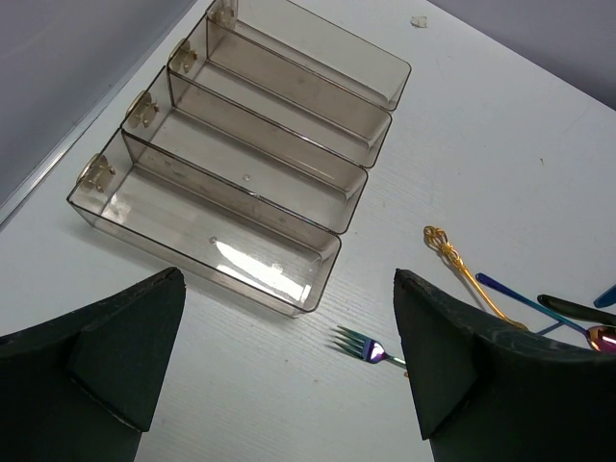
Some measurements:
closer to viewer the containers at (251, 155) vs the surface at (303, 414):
the surface at (303, 414)
